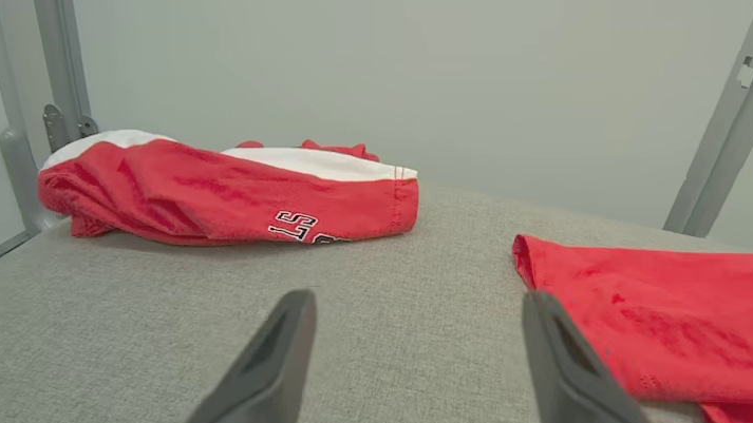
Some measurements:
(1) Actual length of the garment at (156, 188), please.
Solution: Maybe 25.1 cm.
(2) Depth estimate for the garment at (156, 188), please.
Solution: Estimated at 31.6 cm.
